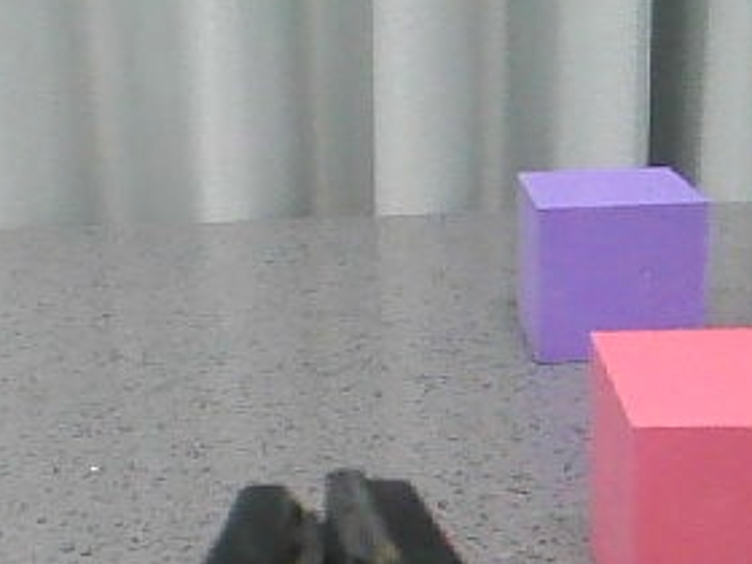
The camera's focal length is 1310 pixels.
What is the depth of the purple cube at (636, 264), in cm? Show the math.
Real size ≈ 6.5 cm
Edges: (522, 264), (705, 264)
Size in the image = 705 − 522 = 183 px
Distance from the camera = focal length × real size / size in the image = 1310 × 6.5 / 183 = 46.5 cm
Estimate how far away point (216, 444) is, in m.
0.427
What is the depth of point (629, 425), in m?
0.285
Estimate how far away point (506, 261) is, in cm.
61.7
